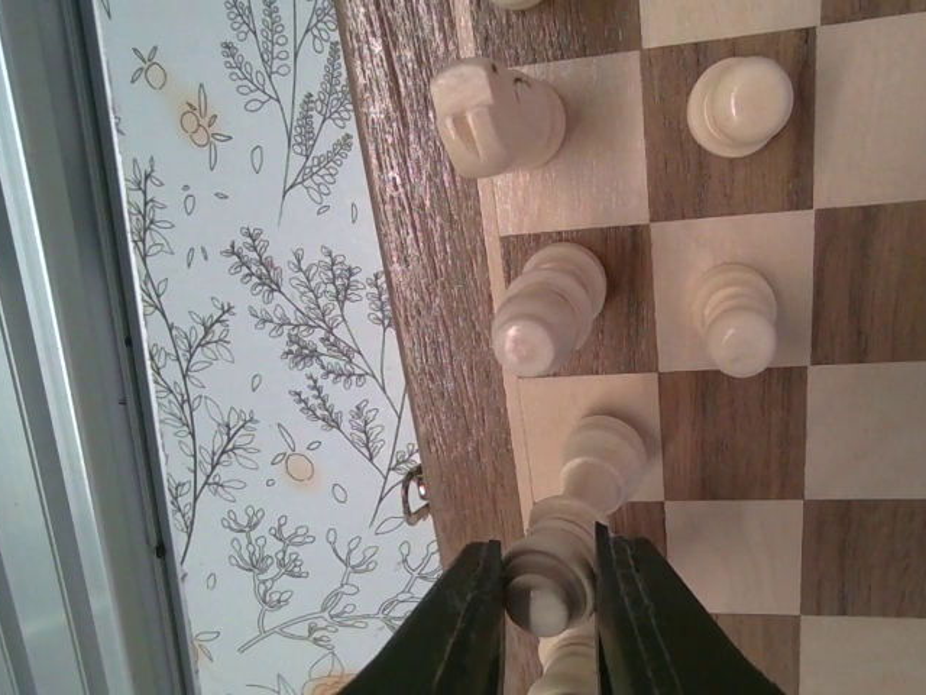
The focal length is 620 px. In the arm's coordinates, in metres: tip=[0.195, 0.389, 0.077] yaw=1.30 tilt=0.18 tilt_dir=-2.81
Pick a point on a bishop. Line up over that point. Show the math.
Bishop: at (544, 307)
Where the gripper would land: (562, 574)
Error right in the image ≈ -0.003 m
Error up in the image ≈ 0.041 m
Image right, in the arm's axes = (cos(yaw), sin(yaw)) = (cos(1.30), sin(1.30)) = (0.267, 0.964)
Image up, in the arm's axes = (-sin(yaw), cos(yaw)) = (-0.964, 0.267)
Move = error right × image right + error up × image up = -0.003 × (0.267, 0.964) + 0.041 × (-0.964, 0.267) = (-0.040, 0.008) m
Goal = tip + move = (0.195, 0.389) + (-0.040, 0.008) = (0.155, 0.397) m
Length of the move = √((-0.040)² + 0.008²) = 0.041 m
Lined up before the move (within 0.02 m)? 0.041 ≥ 0.02, so no
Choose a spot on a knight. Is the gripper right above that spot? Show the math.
Knight: at (495, 118)
Where the gripper would land: (562, 574)
Error right in the image ≈ -0.008 m
Error up in the image ≈ 0.066 m
Image right, in the arm's axes = (cos(yaw), sin(yaw)) = (cos(1.30), sin(1.30)) = (0.267, 0.964)
Image up, in the arm's axes = (-sin(yaw), cos(yaw)) = (-0.964, 0.267)
Move = error right × image right + error up × image up = -0.008 × (0.267, 0.964) + 0.066 × (-0.964, 0.267) = (-0.066, 0.010) m
Goal = tip + move = (0.195, 0.389) + (-0.066, 0.010) = (0.129, 0.399) m
Length of the move = √((-0.066)² + 0.010²) = 0.067 m
Lined up (within 0.02 m)? 0.067 ≥ 0.02, so no
